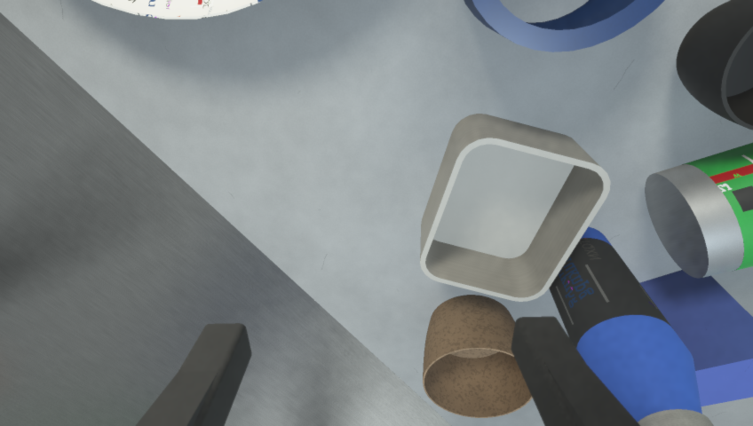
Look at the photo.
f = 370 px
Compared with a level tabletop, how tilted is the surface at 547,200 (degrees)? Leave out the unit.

0

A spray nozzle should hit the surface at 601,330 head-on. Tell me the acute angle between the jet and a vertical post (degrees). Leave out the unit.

90

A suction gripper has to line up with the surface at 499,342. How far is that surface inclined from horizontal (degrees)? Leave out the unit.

89

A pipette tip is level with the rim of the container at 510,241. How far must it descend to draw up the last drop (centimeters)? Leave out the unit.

4.2

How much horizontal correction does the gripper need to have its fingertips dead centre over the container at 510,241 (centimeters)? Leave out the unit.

7.7

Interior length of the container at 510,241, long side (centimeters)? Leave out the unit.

9.3

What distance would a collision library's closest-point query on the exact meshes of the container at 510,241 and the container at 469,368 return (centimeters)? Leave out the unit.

3.4

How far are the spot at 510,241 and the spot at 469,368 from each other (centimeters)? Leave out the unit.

12.8

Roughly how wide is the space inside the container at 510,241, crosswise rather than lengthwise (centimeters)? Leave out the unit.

7.6

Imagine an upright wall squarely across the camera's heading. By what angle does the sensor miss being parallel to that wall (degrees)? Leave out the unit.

59

